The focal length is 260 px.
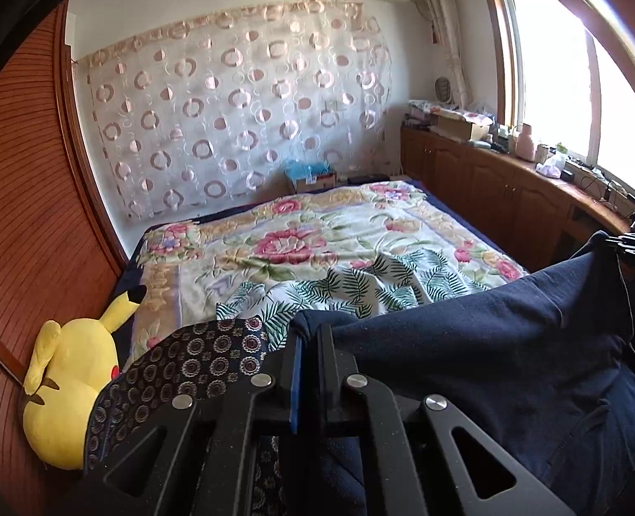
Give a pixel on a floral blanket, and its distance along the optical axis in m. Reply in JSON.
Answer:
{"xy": [300, 247], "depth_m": 0.890}

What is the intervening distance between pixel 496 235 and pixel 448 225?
0.603 meters

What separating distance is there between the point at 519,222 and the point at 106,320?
5.745ft

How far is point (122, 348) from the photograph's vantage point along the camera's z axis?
19.46 inches

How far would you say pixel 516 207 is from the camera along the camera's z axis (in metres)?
1.072

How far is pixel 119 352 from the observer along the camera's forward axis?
0.481m

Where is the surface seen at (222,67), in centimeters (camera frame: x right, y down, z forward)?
(-59.3, -122.9, 122.2)

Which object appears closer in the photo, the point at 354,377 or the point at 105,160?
the point at 354,377

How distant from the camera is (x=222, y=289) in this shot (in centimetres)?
73.3

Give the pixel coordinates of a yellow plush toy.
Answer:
(68, 384)

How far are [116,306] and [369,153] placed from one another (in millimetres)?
1874

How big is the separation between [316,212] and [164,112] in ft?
4.088

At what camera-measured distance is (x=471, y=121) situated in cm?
120.7

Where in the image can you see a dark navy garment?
[503,347]

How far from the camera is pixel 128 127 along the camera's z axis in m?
1.198

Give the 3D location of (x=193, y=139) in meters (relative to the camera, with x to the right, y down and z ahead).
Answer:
(-0.814, -0.798, 1.428)

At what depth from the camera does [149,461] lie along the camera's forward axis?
0.039 metres

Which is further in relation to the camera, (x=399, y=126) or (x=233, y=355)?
(x=399, y=126)

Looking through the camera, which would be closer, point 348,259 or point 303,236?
point 348,259

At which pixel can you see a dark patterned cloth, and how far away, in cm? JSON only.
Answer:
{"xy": [184, 372], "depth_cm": 15.4}

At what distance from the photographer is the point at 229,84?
1306mm
